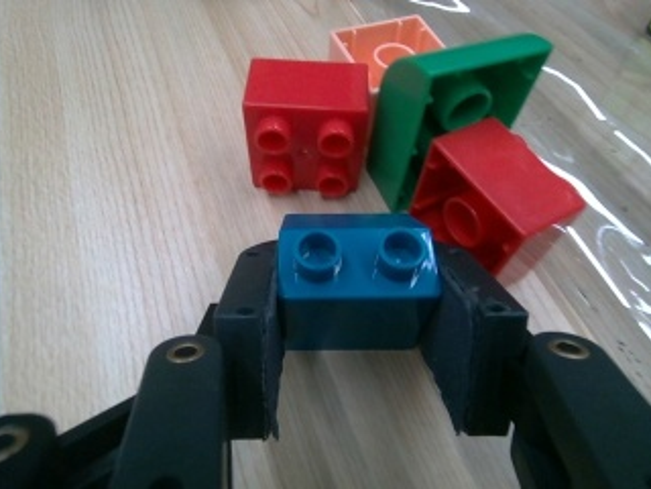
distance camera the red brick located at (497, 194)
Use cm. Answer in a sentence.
The red brick located at (497, 194) appears at a camera distance of 9.6 cm.

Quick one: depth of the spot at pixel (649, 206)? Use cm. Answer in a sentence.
The camera sees the spot at pixel (649, 206) at a depth of 13.6 cm.

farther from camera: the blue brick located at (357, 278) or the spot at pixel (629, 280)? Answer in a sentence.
Depth comparison of the blue brick located at (357, 278) and the spot at pixel (629, 280): the farther is the spot at pixel (629, 280).

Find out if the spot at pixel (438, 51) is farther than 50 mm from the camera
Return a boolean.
true

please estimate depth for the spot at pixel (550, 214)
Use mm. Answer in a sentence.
The camera sees the spot at pixel (550, 214) at a depth of 94 mm.

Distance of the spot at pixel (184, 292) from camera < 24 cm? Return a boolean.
true

